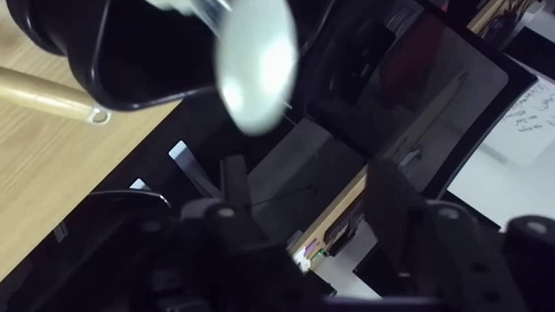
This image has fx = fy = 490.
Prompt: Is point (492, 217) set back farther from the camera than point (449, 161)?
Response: yes

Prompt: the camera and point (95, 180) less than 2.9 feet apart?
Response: yes

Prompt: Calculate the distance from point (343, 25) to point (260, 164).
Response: 4.6 feet

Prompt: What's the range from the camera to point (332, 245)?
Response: 8.9 feet

